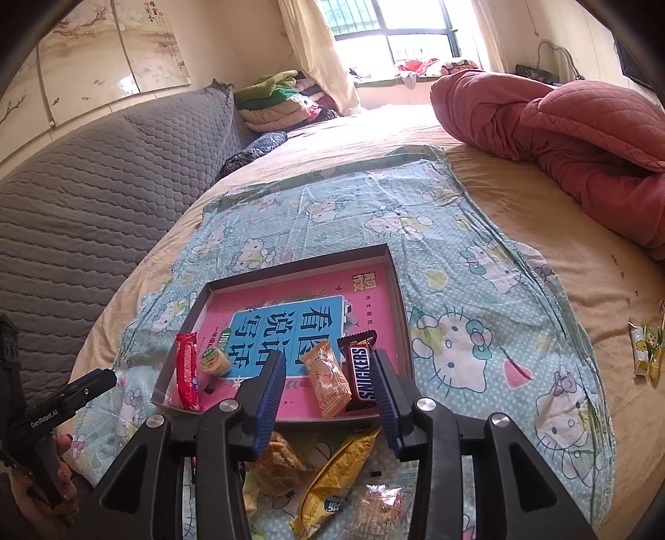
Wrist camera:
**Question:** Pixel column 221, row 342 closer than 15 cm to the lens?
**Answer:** no

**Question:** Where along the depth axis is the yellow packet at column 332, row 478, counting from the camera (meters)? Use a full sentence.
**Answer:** The estimated depth of the yellow packet at column 332, row 478 from the camera is 0.158 m.

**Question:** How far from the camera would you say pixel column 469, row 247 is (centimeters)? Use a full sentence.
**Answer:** The distance between the lens and pixel column 469, row 247 is 33.1 cm.

